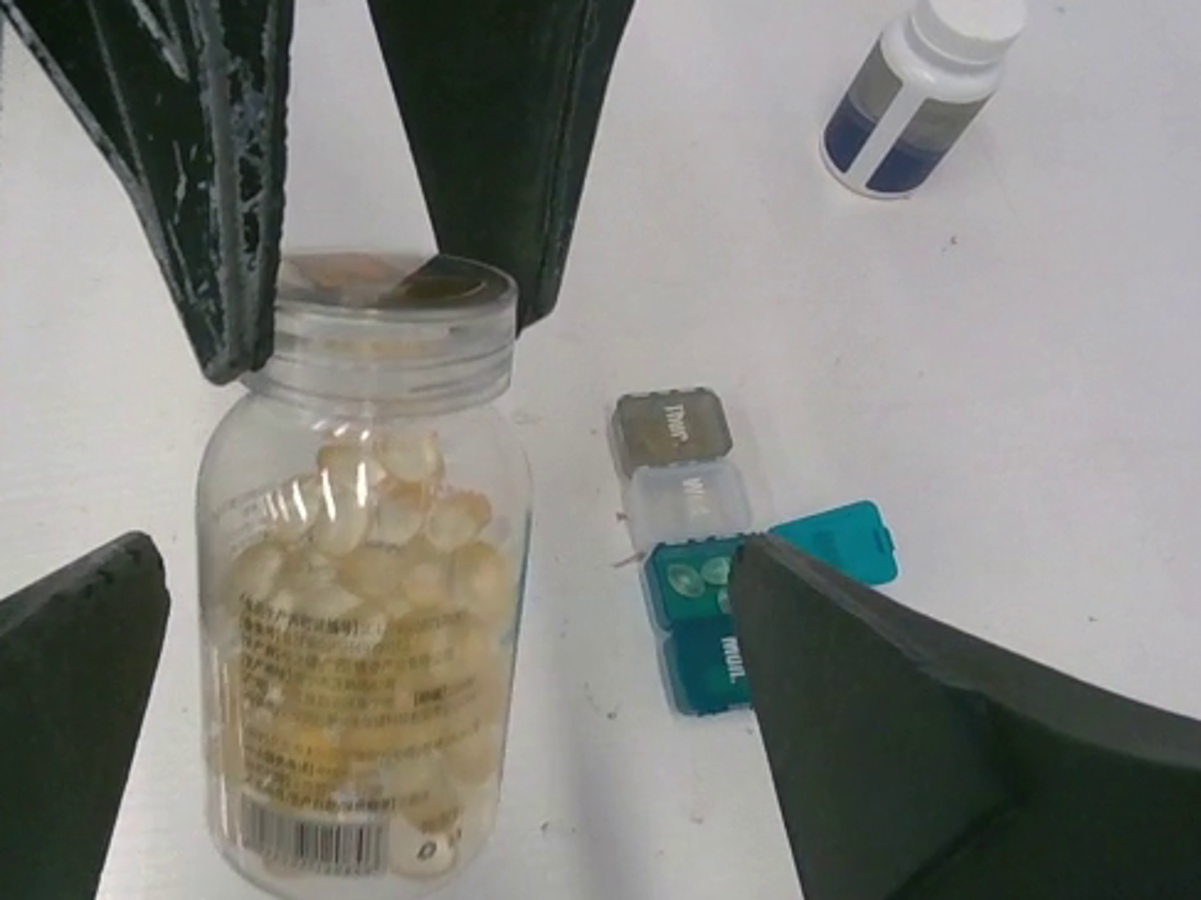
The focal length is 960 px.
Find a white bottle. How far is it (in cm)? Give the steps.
Location: (930, 72)
Opposite edges: (876, 44), (973, 120)
Size in pixels = √((973 - 876)² + (120 - 44)²) = 123 px
Physical size ≈ 5.0 cm
Distance = focal length · physical size / size in pixels = 960 · 5.0 / 123 = 39.0 cm
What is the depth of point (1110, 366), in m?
0.401
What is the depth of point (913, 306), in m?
0.406
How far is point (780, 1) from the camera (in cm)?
47.6
